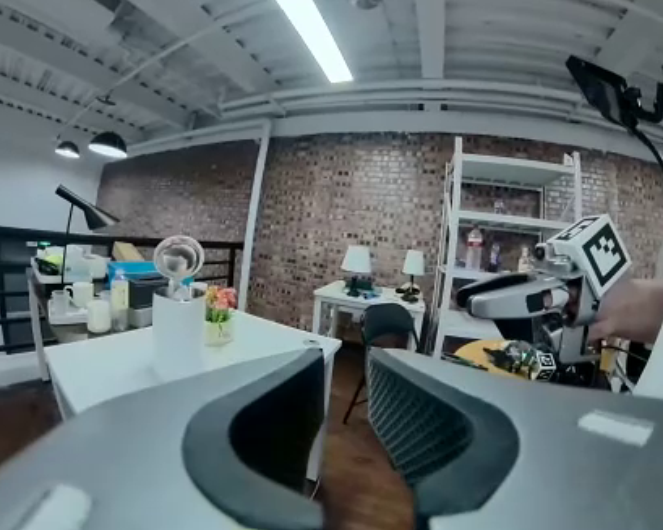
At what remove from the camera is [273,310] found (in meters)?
2.946

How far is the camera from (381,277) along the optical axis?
96.75 inches

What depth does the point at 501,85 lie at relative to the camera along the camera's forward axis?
1506 mm

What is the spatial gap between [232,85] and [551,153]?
3.873 m

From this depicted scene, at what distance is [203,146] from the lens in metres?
3.362

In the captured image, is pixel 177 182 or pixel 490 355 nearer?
pixel 490 355

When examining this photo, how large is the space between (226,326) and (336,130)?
8.188ft

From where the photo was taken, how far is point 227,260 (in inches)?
120.19

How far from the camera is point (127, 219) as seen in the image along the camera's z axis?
13.896ft

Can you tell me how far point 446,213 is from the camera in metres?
2.084

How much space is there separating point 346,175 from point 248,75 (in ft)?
5.056

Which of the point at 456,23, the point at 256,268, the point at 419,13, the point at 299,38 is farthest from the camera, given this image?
the point at 256,268

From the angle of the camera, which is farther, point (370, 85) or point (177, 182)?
point (177, 182)

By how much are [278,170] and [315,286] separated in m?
1.466

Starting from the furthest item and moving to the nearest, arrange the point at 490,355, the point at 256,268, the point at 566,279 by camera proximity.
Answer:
the point at 256,268 > the point at 490,355 > the point at 566,279

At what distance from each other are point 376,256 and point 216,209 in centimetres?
235.2

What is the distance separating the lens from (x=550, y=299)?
0.203 m

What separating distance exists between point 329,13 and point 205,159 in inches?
109.57

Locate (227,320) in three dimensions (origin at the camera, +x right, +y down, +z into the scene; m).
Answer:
(-0.364, 0.199, 0.838)

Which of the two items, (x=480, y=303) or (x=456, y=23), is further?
(x=456, y=23)

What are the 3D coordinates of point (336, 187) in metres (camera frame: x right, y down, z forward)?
(0.048, -0.854, 2.587)

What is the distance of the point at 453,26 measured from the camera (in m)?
1.315

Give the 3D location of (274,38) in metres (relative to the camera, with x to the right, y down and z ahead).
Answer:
(-0.599, -2.178, 1.759)
